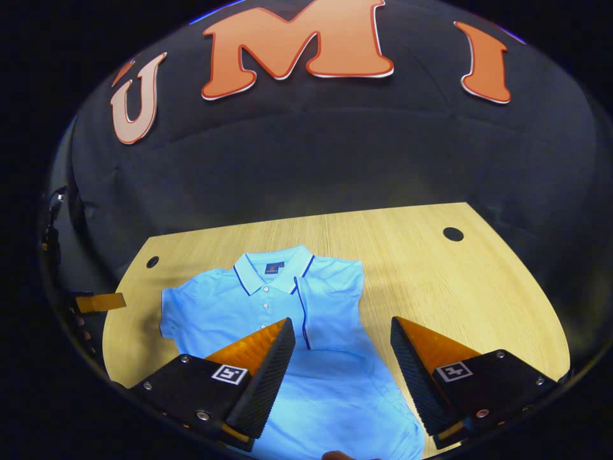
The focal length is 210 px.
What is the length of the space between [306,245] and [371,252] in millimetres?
141

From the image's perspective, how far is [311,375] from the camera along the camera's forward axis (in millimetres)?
213

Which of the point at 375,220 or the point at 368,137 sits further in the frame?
the point at 375,220

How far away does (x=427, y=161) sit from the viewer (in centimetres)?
38.6

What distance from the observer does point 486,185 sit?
402mm

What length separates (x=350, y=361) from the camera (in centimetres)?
21.8

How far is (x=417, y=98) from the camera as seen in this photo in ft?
0.899

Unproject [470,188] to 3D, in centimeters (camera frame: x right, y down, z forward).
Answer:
(44.4, -13.8, 42.5)

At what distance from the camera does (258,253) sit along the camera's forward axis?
0.435 meters

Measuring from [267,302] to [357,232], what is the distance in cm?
25.9

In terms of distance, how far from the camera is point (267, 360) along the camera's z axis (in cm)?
8.8

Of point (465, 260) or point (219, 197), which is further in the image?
point (219, 197)

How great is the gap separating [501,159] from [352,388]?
65.2cm

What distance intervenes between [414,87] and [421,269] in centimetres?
39.9

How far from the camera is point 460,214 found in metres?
0.440

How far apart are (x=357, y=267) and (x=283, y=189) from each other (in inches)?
10.23

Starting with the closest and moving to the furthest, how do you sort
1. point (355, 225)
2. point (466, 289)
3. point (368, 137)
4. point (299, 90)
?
1. point (466, 289)
2. point (299, 90)
3. point (368, 137)
4. point (355, 225)

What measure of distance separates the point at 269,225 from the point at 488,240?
0.551 metres

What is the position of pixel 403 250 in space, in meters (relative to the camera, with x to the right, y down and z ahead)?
(0.196, 0.046, 0.380)

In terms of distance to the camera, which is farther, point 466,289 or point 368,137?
point 368,137

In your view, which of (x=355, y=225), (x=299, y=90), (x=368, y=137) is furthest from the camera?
(x=355, y=225)

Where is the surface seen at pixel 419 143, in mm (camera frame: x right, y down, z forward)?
(232, -213, 353)

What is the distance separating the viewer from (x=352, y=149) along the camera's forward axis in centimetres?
38.8
